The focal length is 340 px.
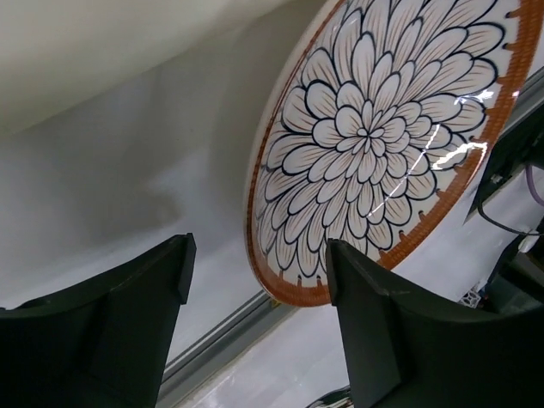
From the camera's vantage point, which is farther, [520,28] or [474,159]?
[474,159]

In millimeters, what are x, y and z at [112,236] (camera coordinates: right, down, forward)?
(-67, 14, 140)

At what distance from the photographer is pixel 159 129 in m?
0.127

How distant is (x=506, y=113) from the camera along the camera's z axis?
0.221 m

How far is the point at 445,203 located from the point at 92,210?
0.761ft

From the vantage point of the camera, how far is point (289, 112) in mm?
157

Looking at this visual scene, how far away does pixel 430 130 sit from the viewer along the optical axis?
0.230 m

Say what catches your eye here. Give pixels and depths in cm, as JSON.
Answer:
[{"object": "plate", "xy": [375, 144], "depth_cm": 20.8}]

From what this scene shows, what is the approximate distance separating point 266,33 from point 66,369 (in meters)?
0.126

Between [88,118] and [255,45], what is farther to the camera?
[255,45]

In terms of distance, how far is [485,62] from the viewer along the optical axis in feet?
0.659

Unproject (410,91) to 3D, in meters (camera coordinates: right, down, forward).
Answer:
(0.083, -0.067, 0.201)

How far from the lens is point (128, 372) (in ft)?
0.297

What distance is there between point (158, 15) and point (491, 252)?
0.664m

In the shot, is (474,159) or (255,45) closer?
(255,45)

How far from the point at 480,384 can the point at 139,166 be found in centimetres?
12.3

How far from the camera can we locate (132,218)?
14.1 cm

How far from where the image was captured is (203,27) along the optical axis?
0.114m
